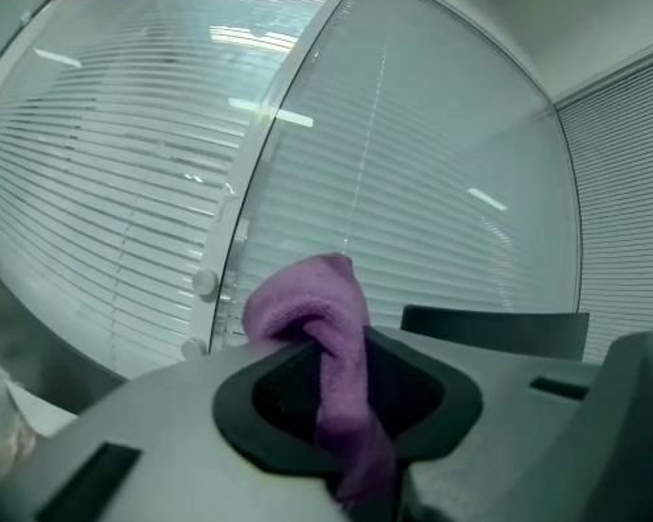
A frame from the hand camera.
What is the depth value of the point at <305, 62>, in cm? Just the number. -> 27.5
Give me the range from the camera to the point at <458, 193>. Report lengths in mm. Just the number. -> 351
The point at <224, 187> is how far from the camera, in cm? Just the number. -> 25.7
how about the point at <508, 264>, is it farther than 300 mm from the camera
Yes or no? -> yes
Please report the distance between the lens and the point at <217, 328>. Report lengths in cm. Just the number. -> 27.0
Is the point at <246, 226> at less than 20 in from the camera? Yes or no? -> yes
